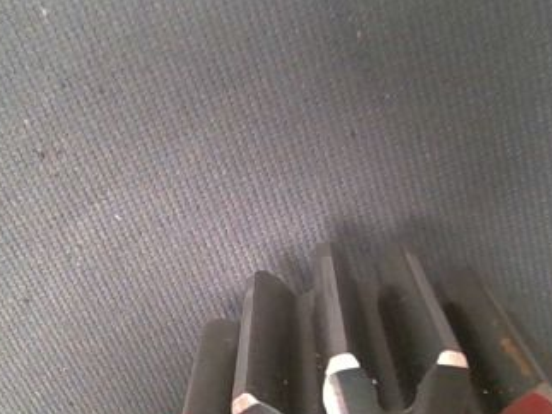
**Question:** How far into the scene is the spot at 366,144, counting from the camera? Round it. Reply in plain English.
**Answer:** The depth of the spot at 366,144 is 0.09 meters.

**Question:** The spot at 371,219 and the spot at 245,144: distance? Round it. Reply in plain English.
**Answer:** The distance of the spot at 371,219 from the spot at 245,144 is about 0.02 meters.

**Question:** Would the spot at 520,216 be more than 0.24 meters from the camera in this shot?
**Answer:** no

